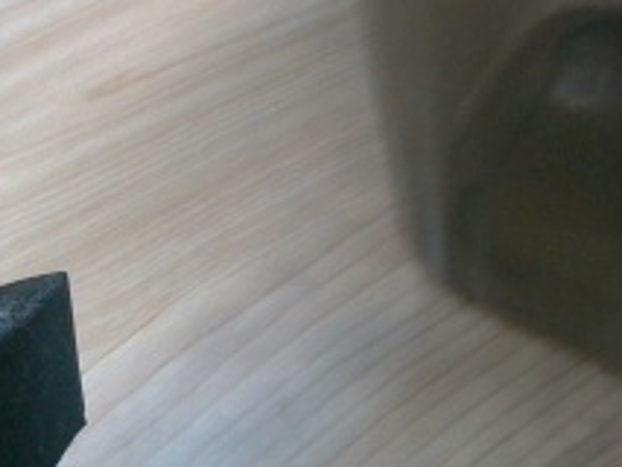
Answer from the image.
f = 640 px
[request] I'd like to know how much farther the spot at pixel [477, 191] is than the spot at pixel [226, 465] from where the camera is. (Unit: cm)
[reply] Estimated 3.3 cm.
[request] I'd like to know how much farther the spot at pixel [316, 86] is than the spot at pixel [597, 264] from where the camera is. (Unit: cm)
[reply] Estimated 5.5 cm.
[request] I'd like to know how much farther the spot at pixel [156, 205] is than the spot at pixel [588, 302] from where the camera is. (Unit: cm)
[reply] Estimated 3.7 cm.
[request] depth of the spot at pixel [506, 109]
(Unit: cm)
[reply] It's about 17.6 cm away.
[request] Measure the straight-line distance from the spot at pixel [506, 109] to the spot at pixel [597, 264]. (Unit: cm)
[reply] Just about 5.0 cm.
